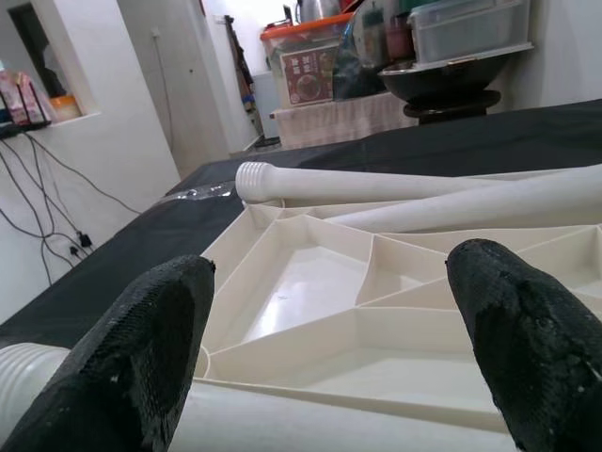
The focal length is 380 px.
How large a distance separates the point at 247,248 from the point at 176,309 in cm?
34.4

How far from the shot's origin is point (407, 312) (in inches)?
9.82

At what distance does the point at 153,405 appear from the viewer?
6.9cm

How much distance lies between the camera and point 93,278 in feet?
1.544

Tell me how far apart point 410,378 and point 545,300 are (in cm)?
18.3

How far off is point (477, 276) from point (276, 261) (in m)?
0.314

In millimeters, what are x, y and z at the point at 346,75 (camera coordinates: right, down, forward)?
(152, -514, 1322)

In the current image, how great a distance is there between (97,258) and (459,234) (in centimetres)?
45.5

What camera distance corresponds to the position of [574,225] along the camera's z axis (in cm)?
32.2

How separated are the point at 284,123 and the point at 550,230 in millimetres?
1196

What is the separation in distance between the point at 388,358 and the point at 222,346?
0.121 metres

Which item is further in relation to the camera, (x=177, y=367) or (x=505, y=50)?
(x=505, y=50)

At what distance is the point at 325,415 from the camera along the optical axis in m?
0.165

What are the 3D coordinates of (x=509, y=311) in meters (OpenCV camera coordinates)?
(0.039, 0.016, 0.073)

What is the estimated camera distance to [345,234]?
1.244 ft

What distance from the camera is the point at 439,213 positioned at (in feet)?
1.173

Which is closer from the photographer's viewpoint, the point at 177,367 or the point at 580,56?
the point at 177,367

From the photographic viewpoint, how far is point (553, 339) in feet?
0.208

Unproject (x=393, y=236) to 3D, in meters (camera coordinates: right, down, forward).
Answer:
(0.082, 0.010, 0.345)

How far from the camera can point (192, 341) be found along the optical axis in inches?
3.46

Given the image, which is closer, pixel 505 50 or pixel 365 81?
pixel 505 50

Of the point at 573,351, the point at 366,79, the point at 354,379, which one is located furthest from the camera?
the point at 366,79

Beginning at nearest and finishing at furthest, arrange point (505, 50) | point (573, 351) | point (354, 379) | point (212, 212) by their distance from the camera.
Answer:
point (573, 351) < point (354, 379) < point (212, 212) < point (505, 50)
